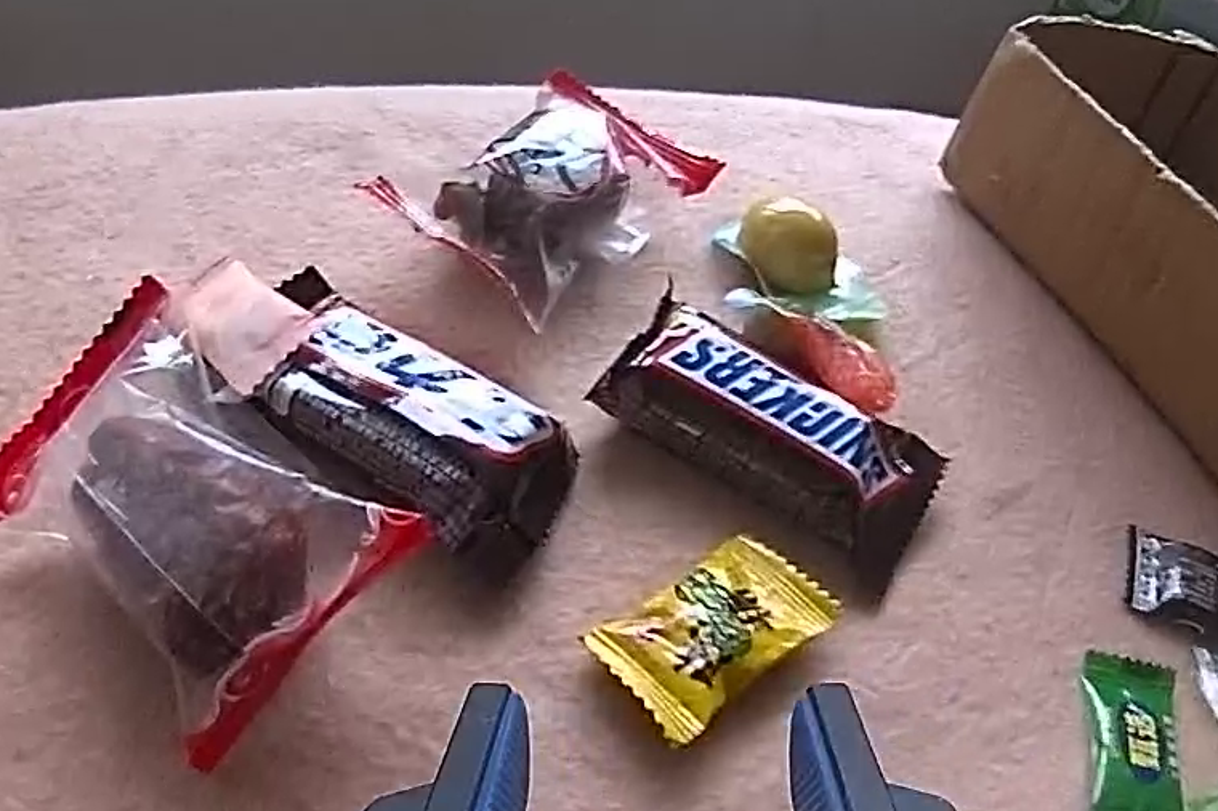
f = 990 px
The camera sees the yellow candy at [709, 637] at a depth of 17.8 centimetres.
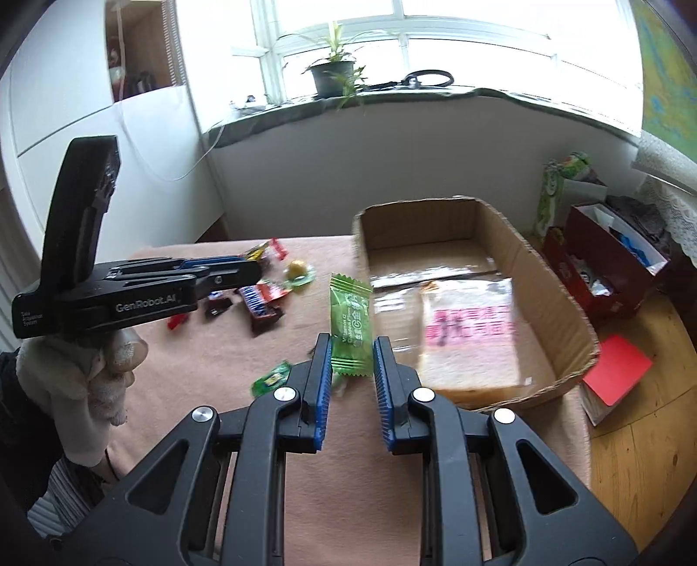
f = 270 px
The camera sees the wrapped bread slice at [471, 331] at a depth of 18.9 centimetres.
